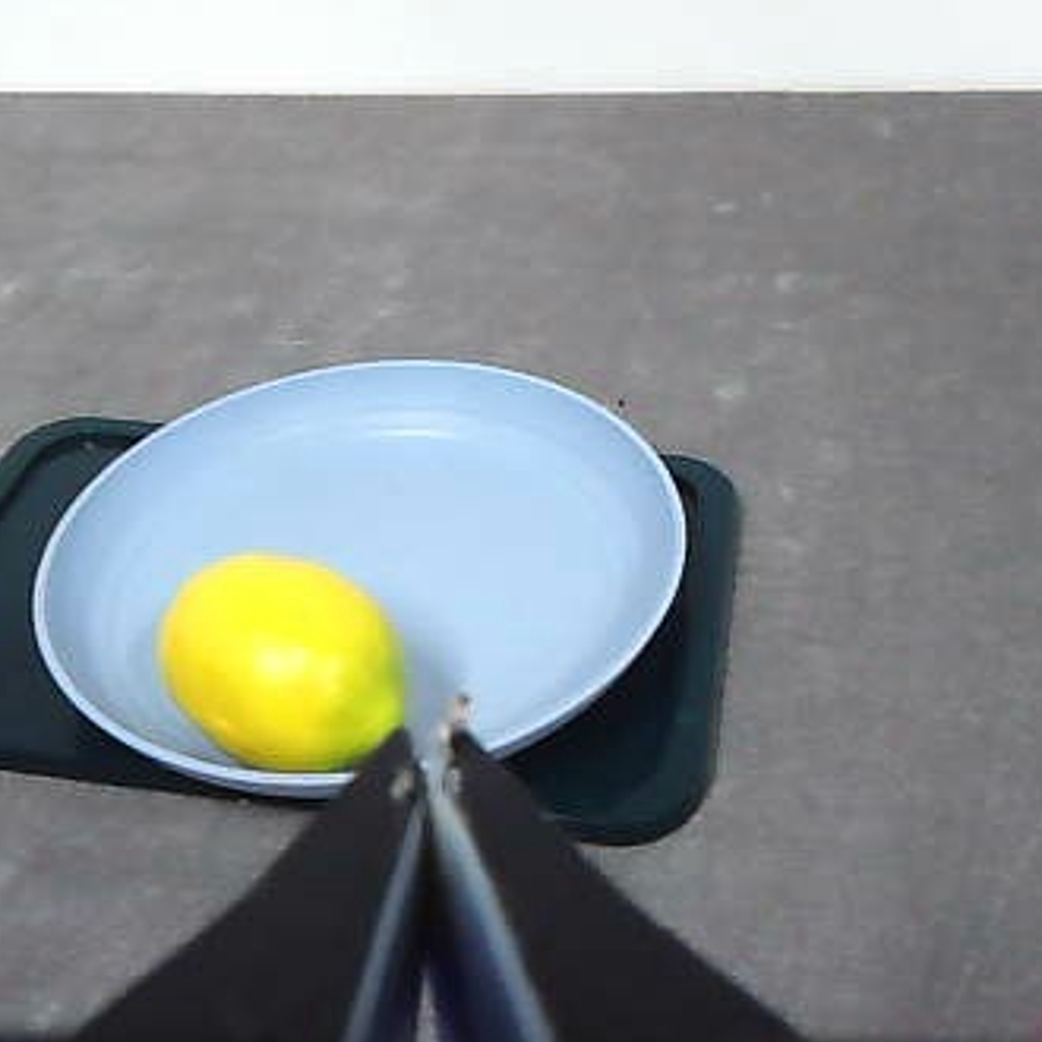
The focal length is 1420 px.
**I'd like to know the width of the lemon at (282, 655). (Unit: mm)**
65

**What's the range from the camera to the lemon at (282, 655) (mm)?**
366

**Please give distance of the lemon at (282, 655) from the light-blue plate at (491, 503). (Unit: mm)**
132

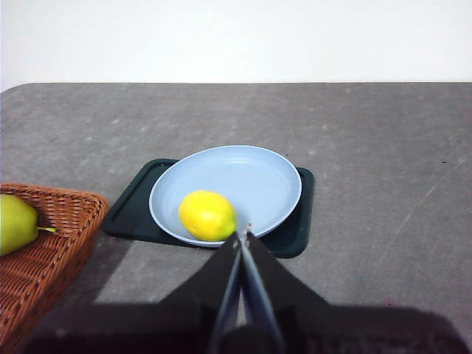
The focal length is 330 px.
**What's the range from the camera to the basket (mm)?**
309

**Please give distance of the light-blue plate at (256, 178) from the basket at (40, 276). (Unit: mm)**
282

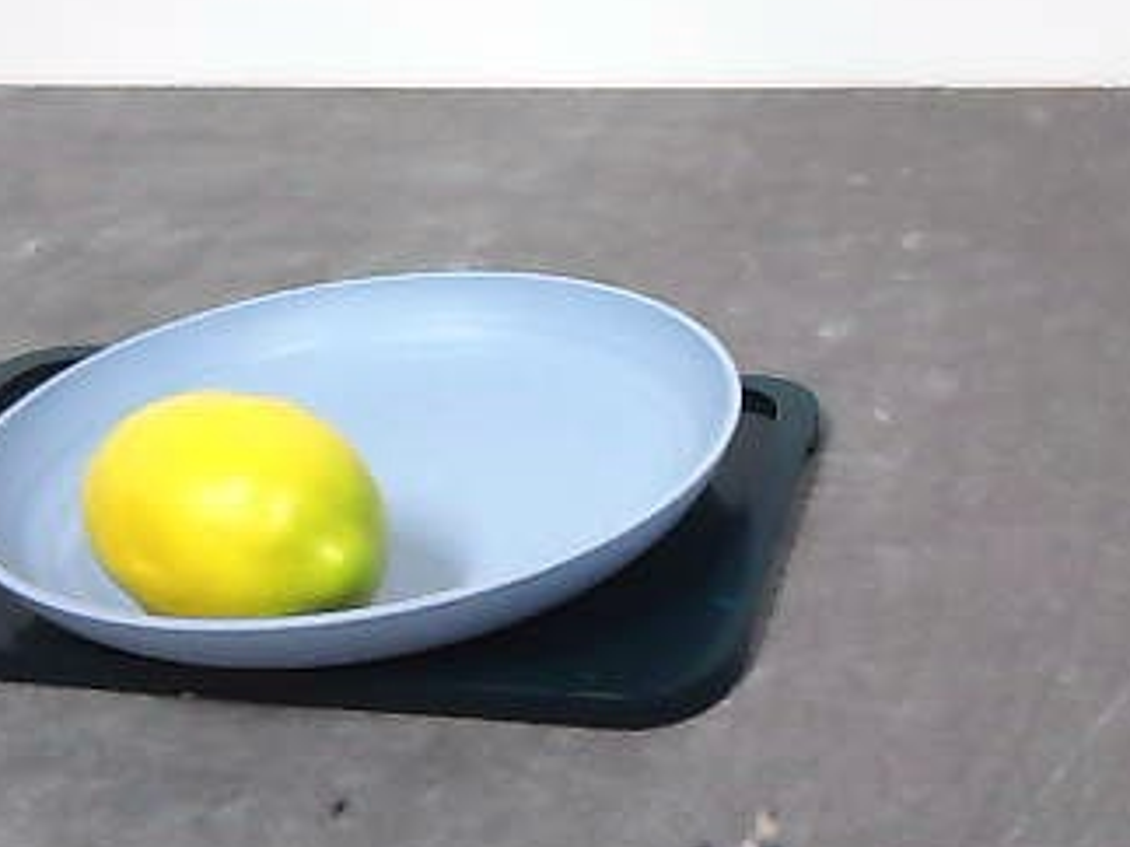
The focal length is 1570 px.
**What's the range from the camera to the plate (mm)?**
453

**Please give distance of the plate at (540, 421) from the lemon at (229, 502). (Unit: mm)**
131

